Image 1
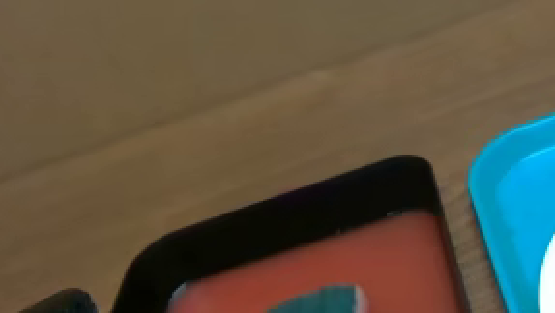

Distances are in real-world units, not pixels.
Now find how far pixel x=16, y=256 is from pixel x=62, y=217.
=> about 4.7 cm
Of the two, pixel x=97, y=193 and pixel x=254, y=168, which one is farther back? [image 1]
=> pixel x=97, y=193
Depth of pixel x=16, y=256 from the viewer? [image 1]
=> about 57.1 cm
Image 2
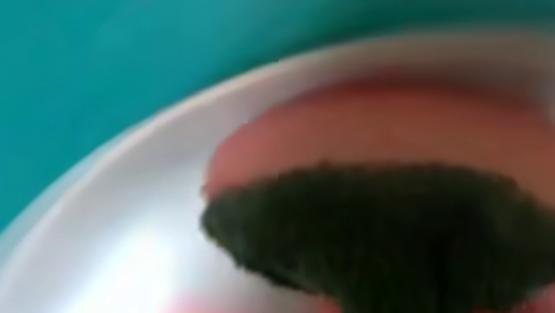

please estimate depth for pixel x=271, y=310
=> about 11.0 cm
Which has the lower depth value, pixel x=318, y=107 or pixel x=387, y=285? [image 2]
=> pixel x=387, y=285
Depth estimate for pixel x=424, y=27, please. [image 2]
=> about 9.7 cm
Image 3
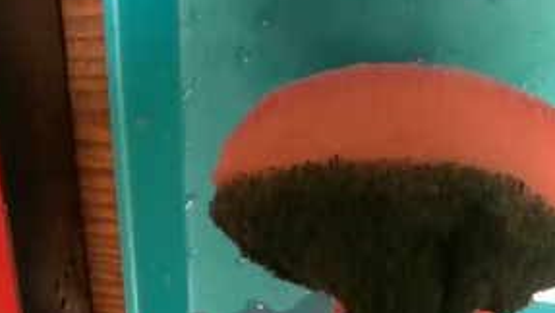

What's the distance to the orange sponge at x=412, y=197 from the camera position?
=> about 7.4 cm
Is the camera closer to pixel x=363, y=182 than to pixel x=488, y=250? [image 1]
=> no
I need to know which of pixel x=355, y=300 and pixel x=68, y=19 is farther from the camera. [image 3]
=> pixel x=68, y=19
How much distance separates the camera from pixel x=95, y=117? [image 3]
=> about 19.8 cm
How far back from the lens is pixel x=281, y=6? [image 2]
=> about 10.4 cm
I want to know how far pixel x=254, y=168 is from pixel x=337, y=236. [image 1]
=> about 15.1 cm
